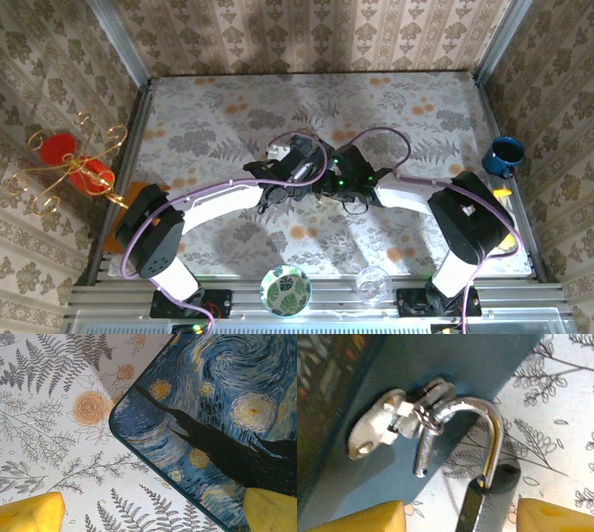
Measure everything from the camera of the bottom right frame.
Tell me whether the small silver padlock at [473, 523] is above or below the gripper axis in the wrist view, and how far. Answer: 0.004 meters down
how far is the small silver padlock at [473, 523] off the gripper centerline, left or right? Answer: 0.004 meters right
